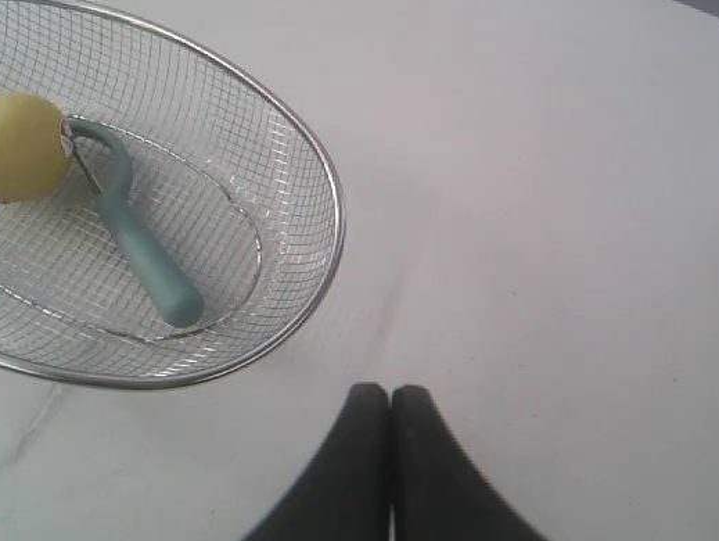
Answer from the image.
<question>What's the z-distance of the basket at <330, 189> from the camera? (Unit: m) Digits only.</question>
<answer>0.394</answer>
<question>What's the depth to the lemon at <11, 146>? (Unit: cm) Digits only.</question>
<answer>37.4</answer>
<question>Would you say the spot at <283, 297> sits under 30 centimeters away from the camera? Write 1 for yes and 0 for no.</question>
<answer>0</answer>
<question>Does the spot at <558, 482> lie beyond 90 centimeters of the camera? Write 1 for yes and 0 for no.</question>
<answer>0</answer>
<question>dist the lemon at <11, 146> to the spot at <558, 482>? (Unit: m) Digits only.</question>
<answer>0.359</answer>
